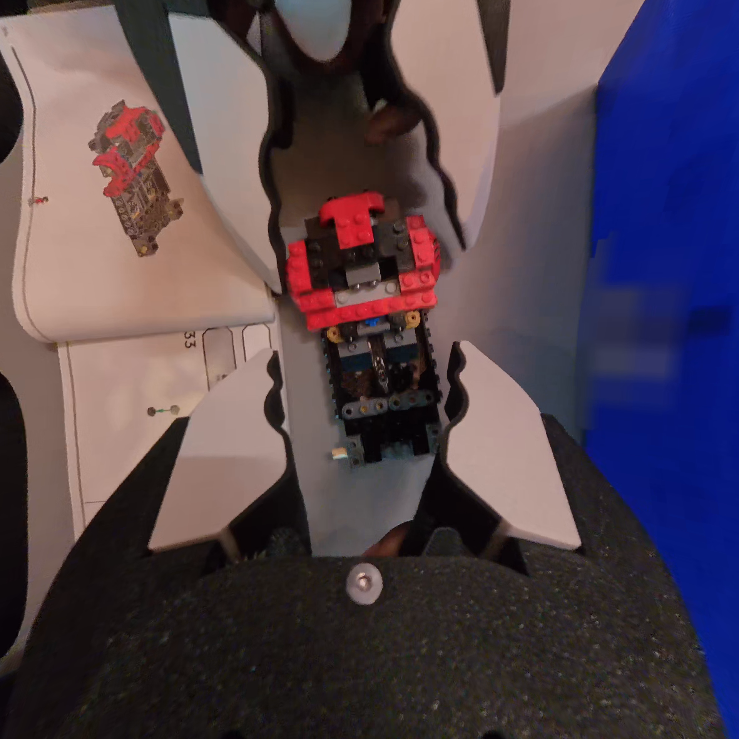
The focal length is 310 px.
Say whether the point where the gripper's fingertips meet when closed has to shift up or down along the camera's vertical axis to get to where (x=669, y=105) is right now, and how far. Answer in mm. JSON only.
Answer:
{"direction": "up", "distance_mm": 80}

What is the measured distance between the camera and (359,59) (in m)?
0.152

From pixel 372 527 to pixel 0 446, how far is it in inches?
8.20

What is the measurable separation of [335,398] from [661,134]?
161mm

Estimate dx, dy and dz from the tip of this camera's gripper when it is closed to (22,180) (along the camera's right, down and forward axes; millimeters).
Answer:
(-191, -95, 28)

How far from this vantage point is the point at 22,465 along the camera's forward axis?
0.580 ft

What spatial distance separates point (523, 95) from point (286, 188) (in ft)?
0.433

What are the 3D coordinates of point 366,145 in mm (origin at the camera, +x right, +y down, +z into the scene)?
(-2, -119, 165)

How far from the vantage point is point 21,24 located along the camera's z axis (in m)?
0.169

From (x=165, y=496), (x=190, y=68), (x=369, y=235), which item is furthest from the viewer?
(x=369, y=235)

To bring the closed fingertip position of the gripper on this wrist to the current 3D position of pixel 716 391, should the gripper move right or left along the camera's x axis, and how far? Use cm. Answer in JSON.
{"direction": "right", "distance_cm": 9.5}

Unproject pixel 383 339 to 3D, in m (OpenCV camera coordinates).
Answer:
(0.007, -0.015, 0.155)

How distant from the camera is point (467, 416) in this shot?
0.288ft

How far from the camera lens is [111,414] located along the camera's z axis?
0.570 feet

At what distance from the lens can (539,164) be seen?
160 millimetres

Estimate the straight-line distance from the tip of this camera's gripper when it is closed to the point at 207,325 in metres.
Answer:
0.089

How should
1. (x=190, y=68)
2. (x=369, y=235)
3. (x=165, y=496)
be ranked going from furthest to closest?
1. (x=369, y=235)
2. (x=190, y=68)
3. (x=165, y=496)

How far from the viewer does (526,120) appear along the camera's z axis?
0.525ft

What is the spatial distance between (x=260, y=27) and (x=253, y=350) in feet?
0.564

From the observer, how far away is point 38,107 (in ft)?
0.569

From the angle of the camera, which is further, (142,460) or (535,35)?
(535,35)

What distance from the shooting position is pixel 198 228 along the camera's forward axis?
16.1 cm

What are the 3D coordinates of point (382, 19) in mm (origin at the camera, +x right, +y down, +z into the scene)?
(5, -141, 125)

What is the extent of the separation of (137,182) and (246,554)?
0.195 metres

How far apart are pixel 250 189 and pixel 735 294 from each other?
151 mm

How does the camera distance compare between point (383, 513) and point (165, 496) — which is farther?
point (383, 513)

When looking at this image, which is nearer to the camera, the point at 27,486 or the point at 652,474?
the point at 652,474
